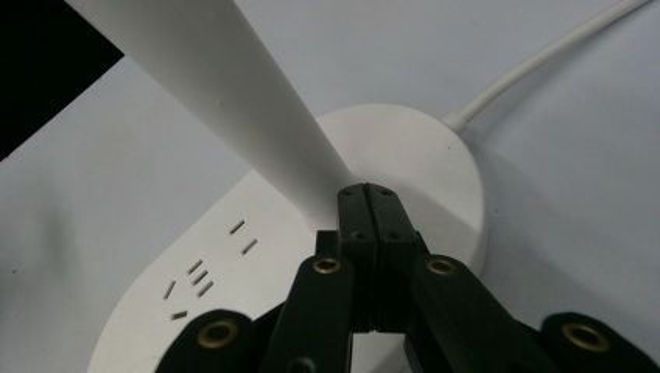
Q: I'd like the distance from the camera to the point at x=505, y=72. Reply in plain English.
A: The camera depth at the point at x=505, y=72 is 16.2 centimetres.
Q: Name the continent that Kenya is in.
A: Kenya is in Africa.
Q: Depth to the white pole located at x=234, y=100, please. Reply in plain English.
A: The white pole located at x=234, y=100 lies at roughly 7.1 centimetres from the camera.
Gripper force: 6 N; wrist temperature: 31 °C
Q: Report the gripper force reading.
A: 6 N
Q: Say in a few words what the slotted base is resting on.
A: A pale, flat surface
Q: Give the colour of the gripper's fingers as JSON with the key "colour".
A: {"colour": "black"}
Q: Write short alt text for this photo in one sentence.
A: A black robotic gripper reaches towards a white device with slots in its rounded base.
